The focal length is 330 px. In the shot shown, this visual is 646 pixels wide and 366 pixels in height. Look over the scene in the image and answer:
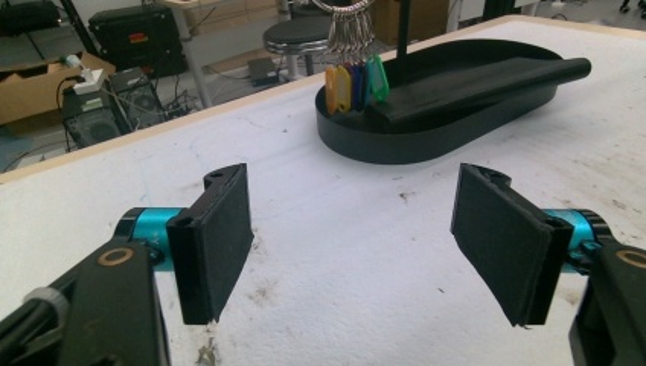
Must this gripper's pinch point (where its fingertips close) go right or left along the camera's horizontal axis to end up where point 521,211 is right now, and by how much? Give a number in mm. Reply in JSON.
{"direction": "right", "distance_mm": 36}

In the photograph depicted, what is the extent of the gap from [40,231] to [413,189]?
11.91 inches

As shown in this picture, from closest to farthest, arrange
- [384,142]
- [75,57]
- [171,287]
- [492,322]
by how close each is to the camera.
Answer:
[492,322]
[171,287]
[384,142]
[75,57]

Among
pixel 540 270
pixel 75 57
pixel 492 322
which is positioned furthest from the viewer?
pixel 75 57

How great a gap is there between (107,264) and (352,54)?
12.01 inches

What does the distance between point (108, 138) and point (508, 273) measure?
60.41 inches

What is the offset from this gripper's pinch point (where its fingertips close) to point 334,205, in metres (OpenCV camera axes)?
(-0.001, 0.011, 0.141)

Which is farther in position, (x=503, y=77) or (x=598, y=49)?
(x=598, y=49)

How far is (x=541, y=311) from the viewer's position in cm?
7.5

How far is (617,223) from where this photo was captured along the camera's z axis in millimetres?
212

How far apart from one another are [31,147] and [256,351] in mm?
2203

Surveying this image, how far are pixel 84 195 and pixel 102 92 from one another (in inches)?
52.38

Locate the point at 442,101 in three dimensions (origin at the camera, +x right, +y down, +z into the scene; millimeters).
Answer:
(105, -69, 286)

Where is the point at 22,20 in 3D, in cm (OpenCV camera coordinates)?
(-200.6, -107.6, 220.0)

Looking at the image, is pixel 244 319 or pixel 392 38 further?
pixel 392 38

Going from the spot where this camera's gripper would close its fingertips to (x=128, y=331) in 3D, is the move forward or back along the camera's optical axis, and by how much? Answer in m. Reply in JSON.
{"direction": "back", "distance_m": 0.064}

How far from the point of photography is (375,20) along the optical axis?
8.573 feet

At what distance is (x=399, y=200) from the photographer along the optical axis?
25.0 cm

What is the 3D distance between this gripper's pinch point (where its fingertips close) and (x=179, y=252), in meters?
0.059

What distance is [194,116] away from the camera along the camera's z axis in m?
0.411

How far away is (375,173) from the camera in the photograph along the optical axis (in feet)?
0.920

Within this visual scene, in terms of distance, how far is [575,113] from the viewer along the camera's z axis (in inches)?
12.77

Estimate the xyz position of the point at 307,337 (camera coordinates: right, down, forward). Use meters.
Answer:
(-0.008, 0.082, 0.173)

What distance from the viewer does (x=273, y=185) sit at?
0.281 m

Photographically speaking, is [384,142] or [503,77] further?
[503,77]

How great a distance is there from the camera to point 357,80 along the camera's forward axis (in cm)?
31.7

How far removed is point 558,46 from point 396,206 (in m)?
0.424
